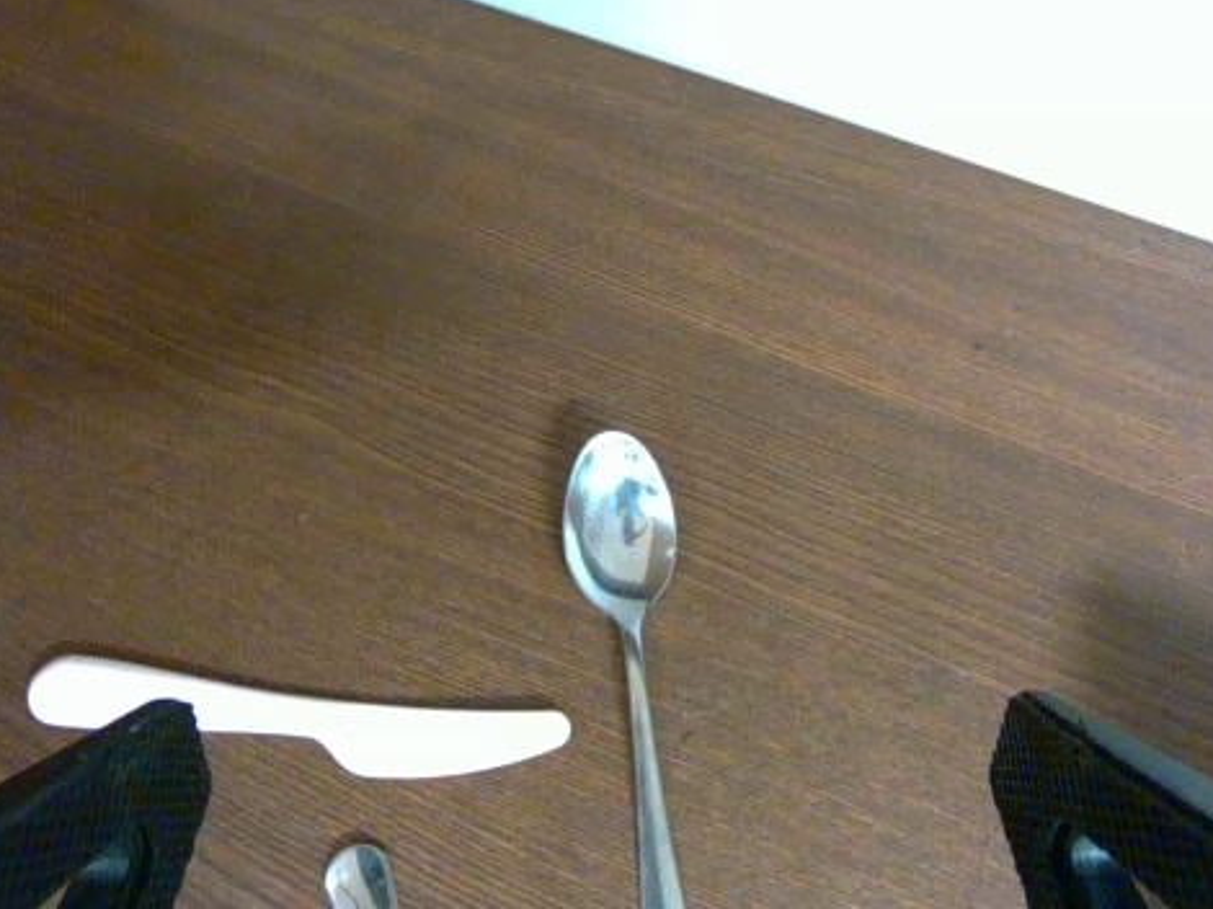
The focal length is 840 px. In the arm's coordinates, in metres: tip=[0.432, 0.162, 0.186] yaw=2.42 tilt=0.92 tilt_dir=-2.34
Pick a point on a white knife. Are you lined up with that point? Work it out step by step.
White knife: pixel (393, 742)
Going straight down, the gripper lands at: (569, 823)
Gap right in the picture: about -0.058 m
Gap up in the picture: about 0.024 m
Picture right, in the arm's axes = (cos(yaw), sin(yaw)) = (cos(2.42), sin(2.42)) = (-0.751, 0.661)
Picture up, in the arm's axes = (-sin(yaw), cos(yaw)) = (-0.661, -0.751)
Move = gap right * picture right + gap up * picture up = -0.058 * (-0.751, 0.661) + 0.024 * (-0.661, -0.751) = (0.028, -0.056) m
New position = tip + move = (0.432, 0.162) + (0.028, -0.056) = (0.460, 0.106) m
Distance to move = sqrt(0.028^2 + (-0.056)^2) = 0.063 m
Lined up (within 0.02 m)? 0.063 >= 0.02, so no
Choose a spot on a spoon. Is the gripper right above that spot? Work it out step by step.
Spoon: pixel (618, 499)
Going straight down, the gripper lands at: (569, 823)
Gap right in the picture: about 0.014 m
Gap up in the picture: about 0.103 m
Picture right, in the arm's axes = (cos(yaw), sin(yaw)) = (cos(2.42), sin(2.42)) = (-0.751, 0.661)
Picture up, in the arm's axes = (-sin(yaw), cos(yaw)) = (-0.661, -0.751)
Move = gap right * picture right + gap up * picture up = 0.014 * (-0.751, 0.661) + 0.103 * (-0.661, -0.751) = (-0.079, -0.068) m
New position = tip + move = (0.432, 0.162) + (-0.079, -0.068) = (0.353, 0.094) m
Distance to move = sqrt((-0.079)^2 + (-0.068)^2) = 0.104 m
Lined up (within 0.02 m)? 0.104 >= 0.02, so no
